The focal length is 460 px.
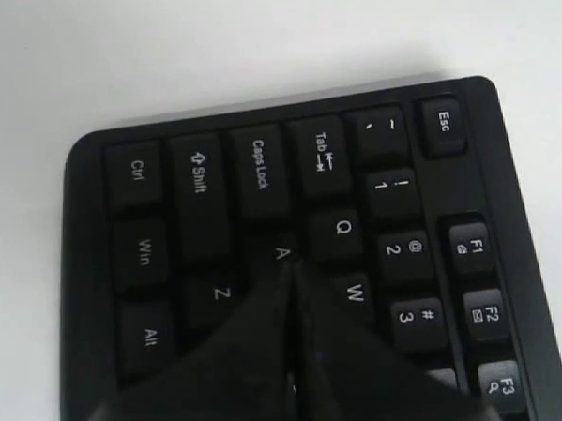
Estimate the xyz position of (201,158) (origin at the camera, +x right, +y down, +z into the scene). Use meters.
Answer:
(-0.024, -0.016, 0.140)

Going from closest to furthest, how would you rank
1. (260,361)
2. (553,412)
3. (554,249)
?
(260,361)
(553,412)
(554,249)

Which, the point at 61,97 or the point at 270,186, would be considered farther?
the point at 61,97

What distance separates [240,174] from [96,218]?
1.82 inches

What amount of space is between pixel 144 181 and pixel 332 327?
0.269ft

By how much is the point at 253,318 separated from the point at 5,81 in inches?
5.26

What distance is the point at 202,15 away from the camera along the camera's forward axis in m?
0.164

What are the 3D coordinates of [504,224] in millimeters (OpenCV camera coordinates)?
(66, 4, 137)

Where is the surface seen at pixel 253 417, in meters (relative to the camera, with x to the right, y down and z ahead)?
(-0.003, 0.023, 0.052)

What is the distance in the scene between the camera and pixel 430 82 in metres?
0.145

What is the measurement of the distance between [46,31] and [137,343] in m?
0.113

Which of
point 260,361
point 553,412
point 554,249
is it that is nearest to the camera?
point 260,361

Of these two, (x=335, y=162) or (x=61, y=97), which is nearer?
(x=335, y=162)

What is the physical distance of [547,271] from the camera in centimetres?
15.1

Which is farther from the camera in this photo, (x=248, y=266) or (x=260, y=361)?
(x=248, y=266)

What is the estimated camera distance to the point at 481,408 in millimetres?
56

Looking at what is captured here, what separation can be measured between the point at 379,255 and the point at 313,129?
4.2 cm

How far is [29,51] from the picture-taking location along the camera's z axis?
0.162 metres

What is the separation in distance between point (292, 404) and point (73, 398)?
63 mm

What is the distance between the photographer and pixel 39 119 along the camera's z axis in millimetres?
159

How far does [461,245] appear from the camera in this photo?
13.4cm

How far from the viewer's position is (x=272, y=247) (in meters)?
0.136

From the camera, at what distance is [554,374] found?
0.131 m
